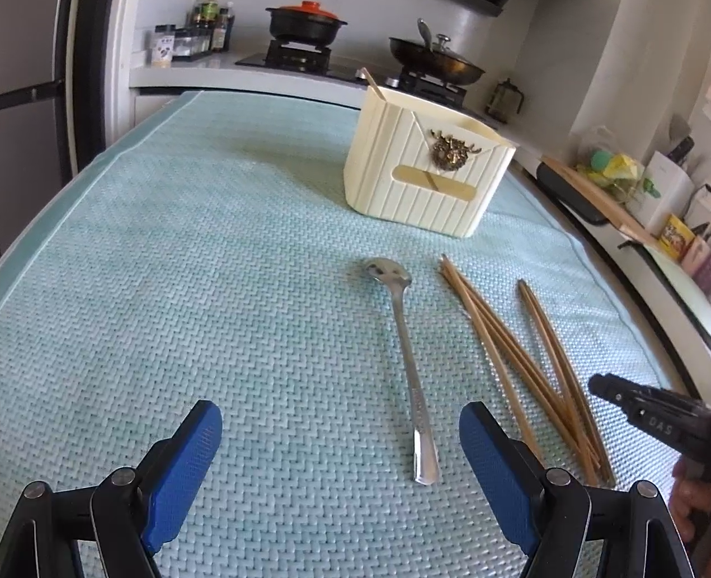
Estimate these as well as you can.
Operator: What's the 3D distance the spot at (488, 267) to the spot at (186, 61)? Use centimeters. A rough figure will do.
Robot: ~89 cm
Operator: What's the 3D distance the spot at (618, 459) to the spot at (164, 176)? Use centimeters. A rough figure will do.
Robot: ~54 cm
Operator: What's the 3D distance the spot at (618, 399) to the spot at (206, 287)? Use centimeters. A rough figure will do.
Robot: ~33 cm
Operator: Now determine: the spot at (206, 287) or the spot at (488, 267), which is farther from the camera?
Robot: the spot at (488, 267)
Operator: Need depth of the spot at (618, 459) from the camera. Use centimeters. A rough figure will do.
Robot: ~21 cm
Operator: What depth would a depth sensor at the camera report for the spot at (618, 399)? Use centimeters. A rough figure will do.
Robot: ~20 cm
Operator: Ranking the spot at (164, 176) and the spot at (186, 61) by distance from the camera, which comes out farther?
Robot: the spot at (186, 61)
